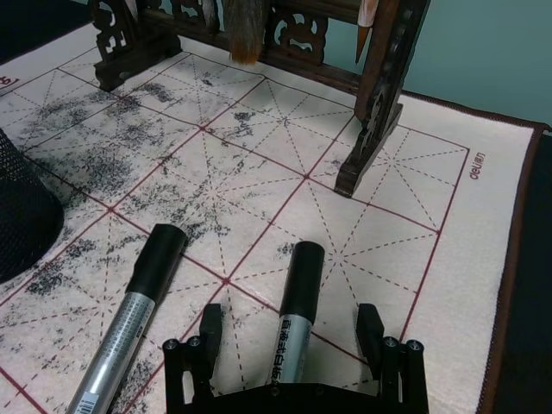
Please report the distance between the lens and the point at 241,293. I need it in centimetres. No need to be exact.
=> The camera is 19 centimetres from the point at 241,293.
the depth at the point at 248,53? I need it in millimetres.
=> 238 millimetres, roughly.
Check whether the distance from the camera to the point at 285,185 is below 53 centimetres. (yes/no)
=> Yes
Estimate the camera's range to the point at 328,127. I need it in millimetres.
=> That's 289 millimetres.
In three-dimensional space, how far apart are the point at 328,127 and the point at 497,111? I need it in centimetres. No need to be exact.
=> Somewhere around 15 centimetres.
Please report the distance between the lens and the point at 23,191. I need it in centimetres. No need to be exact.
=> Its depth is about 19 centimetres.
